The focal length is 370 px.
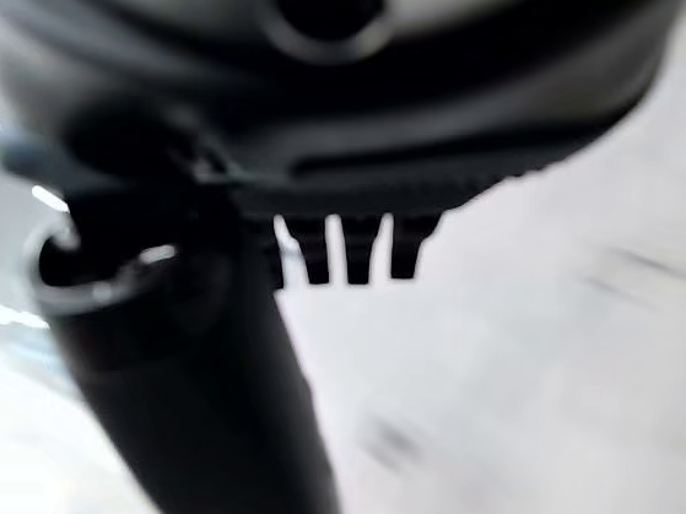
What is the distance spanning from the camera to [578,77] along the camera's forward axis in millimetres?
51

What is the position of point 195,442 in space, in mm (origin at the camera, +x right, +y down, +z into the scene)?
(-26, 32, 63)

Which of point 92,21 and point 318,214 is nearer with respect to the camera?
point 92,21

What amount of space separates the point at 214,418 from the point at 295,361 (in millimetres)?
19

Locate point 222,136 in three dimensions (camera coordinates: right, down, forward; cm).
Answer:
(-1.7, -1.7, 5.3)

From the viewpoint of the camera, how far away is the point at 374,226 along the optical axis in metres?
0.127

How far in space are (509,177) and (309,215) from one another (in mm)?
39

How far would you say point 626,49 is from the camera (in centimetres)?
4.9

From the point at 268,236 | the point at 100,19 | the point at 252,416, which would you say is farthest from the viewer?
the point at 268,236

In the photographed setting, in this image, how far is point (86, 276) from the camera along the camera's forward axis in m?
0.062

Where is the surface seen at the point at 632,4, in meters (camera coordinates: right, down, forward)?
(0.035, -0.031, 0.046)

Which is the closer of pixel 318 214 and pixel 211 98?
pixel 211 98

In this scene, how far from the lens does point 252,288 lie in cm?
6.6

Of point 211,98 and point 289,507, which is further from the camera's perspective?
point 289,507

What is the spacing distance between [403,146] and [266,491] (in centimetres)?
6.7

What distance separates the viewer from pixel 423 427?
726 millimetres

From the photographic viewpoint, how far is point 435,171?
6.1 cm

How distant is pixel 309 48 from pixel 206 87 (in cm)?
1.4

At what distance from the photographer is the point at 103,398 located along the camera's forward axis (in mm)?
59

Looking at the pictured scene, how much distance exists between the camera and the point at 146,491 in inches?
2.69

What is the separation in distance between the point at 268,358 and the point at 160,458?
0.025 m

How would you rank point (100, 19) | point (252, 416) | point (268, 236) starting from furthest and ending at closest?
point (268, 236) → point (252, 416) → point (100, 19)
